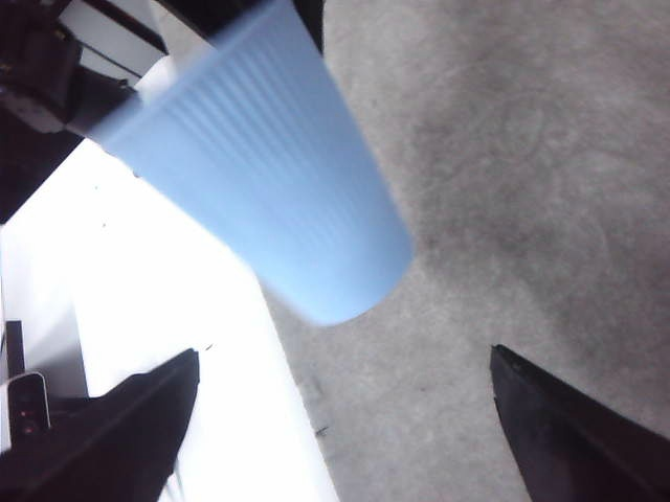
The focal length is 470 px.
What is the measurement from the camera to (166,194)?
0.126 metres

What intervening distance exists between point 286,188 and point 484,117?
0.189 metres

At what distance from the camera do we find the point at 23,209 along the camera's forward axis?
1.850 ft

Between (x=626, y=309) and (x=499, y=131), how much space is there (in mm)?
117

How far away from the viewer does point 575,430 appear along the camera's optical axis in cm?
8.5

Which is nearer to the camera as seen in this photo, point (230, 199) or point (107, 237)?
point (230, 199)

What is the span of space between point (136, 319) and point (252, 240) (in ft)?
1.048

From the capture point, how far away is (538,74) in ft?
0.885

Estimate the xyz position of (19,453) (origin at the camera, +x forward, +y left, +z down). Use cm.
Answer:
(7.5, 5.1, 3.2)

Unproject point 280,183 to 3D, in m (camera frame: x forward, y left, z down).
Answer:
(0.130, 0.018, -0.018)

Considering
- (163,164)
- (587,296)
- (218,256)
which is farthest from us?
(218,256)

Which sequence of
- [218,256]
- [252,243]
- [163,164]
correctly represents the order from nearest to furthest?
1. [163,164]
2. [252,243]
3. [218,256]

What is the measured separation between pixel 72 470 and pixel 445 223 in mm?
237

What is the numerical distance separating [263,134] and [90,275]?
414 millimetres

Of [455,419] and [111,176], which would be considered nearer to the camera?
[455,419]

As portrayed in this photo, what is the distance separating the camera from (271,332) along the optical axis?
0.333 m

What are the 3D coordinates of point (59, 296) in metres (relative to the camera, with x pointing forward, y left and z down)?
(0.486, 0.291, 0.048)

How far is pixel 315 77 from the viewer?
128 mm

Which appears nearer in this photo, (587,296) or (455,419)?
(587,296)

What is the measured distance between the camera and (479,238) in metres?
0.268

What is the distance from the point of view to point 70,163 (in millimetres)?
527

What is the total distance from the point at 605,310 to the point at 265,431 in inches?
8.68

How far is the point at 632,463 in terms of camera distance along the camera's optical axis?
7.2 cm
